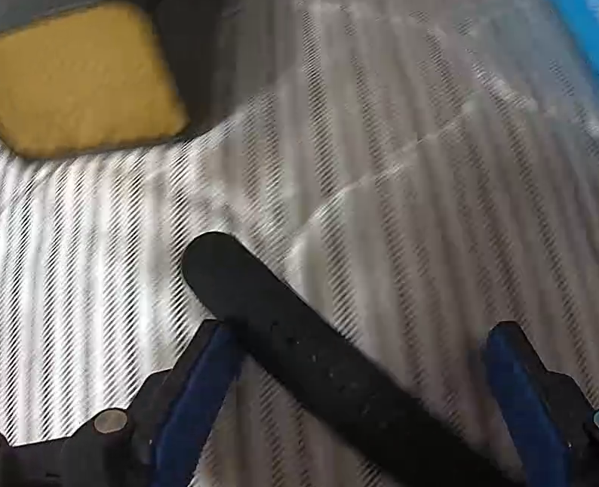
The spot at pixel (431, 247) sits 0.129 m from the camera.
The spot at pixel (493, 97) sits 0.150 m from the camera.
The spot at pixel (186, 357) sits 0.102 m from the camera.
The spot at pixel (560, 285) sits 0.119 m from the camera.
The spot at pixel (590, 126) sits 0.140 m from the camera.
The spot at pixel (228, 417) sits 0.116 m from the camera.
